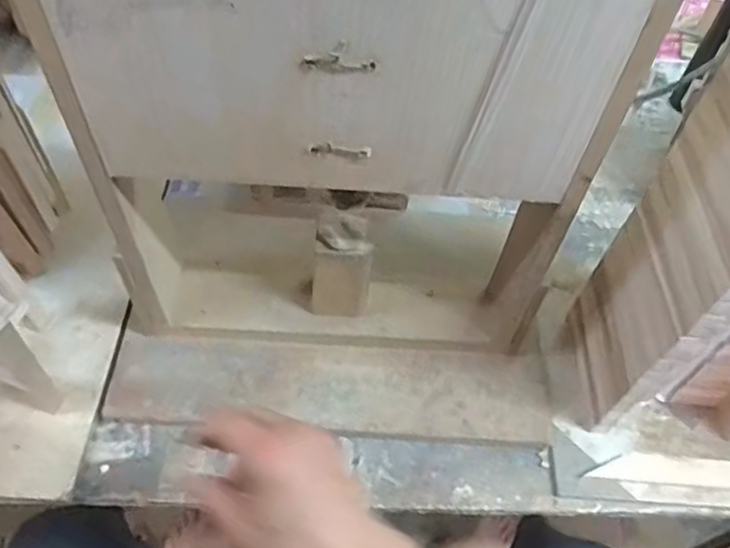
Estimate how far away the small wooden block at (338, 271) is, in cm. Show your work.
Edge pixels: (346, 214), (339, 316)
Real size ≈ 10.7 cm
Size in pixels = sqrt((346 - 339)^2 + (316 - 214)^2) = 102 px
Focal length ≈ 600 px
Depth = focal length * real size / size in pixels = 600 * 10.7 / 102 = 62.9 cm
